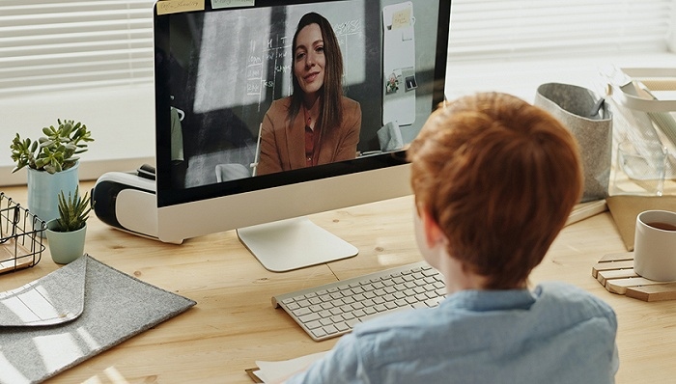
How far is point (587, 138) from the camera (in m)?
1.86
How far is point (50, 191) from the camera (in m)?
1.64
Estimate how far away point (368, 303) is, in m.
1.45
